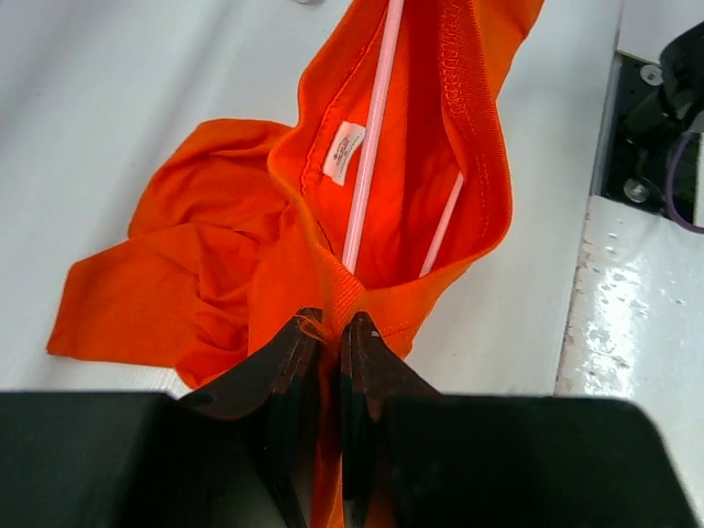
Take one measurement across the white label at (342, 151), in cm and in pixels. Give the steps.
Actual size: about 2.4 cm
Edge pixels: (331, 178), (355, 124)
Size in pixels = sqrt((355 - 331)^2 + (178 - 124)^2) = 59 px
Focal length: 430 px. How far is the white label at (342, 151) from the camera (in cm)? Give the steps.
Depth = focal length * actual size / size in pixels = 430 * 2.4 / 59 = 17.5 cm
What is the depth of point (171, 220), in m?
0.418
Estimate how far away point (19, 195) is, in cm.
42.6
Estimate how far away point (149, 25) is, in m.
0.486
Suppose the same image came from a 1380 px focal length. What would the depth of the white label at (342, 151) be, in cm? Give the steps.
Depth = focal length * actual size / size in pixels = 1380 * 2.4 / 59 = 56.1 cm
